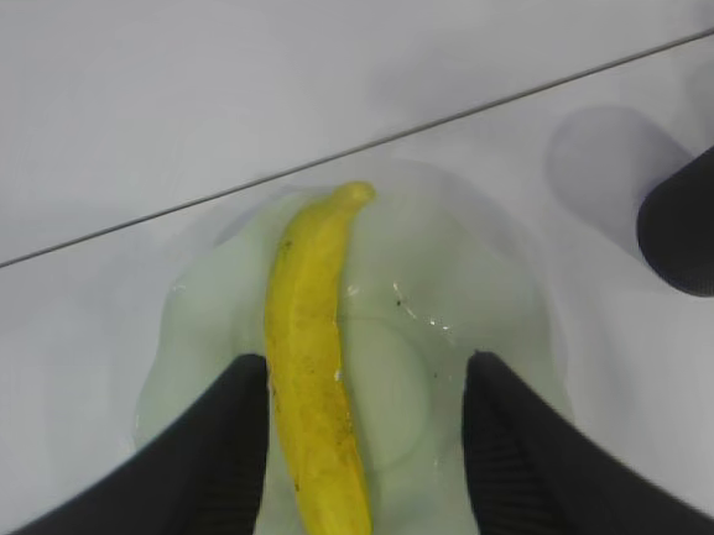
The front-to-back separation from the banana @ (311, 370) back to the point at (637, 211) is 5.8 cm.
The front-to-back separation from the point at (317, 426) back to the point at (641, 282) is 5.4 cm.
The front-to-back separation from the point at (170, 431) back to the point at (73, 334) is 27.4 cm.
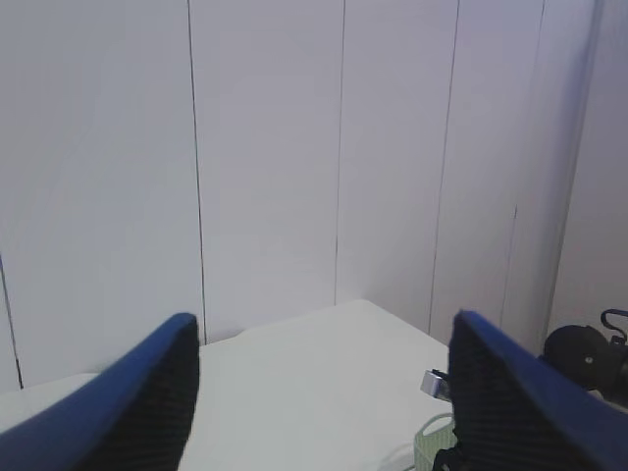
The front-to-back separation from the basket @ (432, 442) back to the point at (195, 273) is 39.0 cm.
